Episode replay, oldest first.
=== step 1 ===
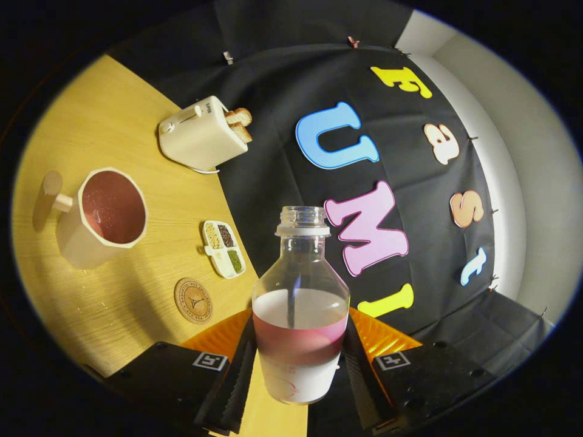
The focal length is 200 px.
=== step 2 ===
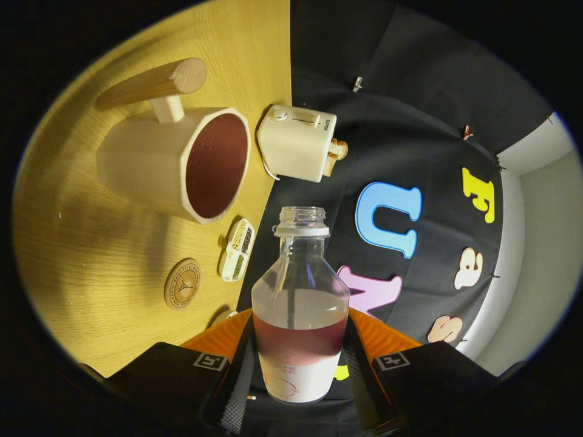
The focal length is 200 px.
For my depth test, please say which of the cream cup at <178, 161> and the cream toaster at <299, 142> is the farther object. The cream toaster is farther.
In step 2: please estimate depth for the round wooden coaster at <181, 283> 22.6 cm or so.
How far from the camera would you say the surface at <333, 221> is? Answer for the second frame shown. The surface at <333, 221> sits about 71.9 cm away.
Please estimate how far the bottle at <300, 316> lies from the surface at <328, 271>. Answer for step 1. 3.6 cm
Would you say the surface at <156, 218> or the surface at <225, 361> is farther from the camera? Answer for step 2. The farther one is the surface at <156, 218>.
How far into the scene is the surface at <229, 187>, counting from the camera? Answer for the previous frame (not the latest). Somewhere near 71.3 cm.
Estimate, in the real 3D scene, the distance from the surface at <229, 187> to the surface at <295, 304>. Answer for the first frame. Best guess: 68.5 cm.
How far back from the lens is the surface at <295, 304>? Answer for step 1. That's 9.6 cm.
